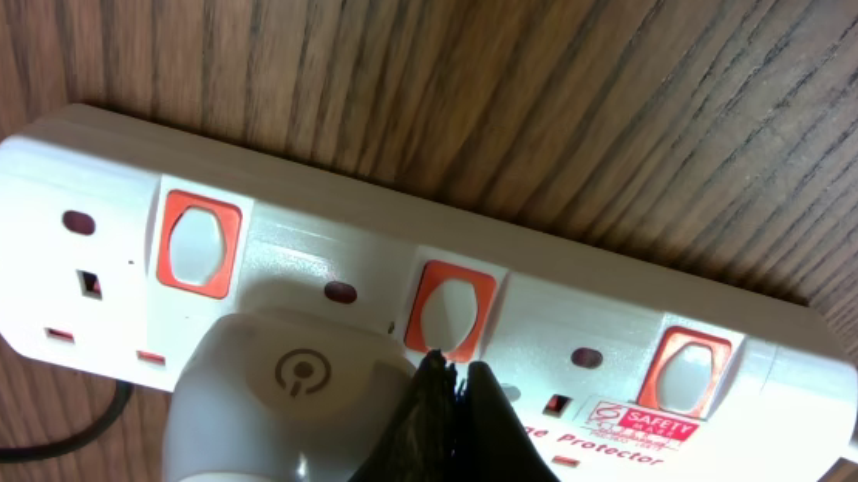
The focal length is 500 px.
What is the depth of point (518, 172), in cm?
11.2
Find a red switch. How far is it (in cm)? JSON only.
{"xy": [456, 291], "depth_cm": 10.5}
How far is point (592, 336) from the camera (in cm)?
10.7
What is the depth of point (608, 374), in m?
0.110
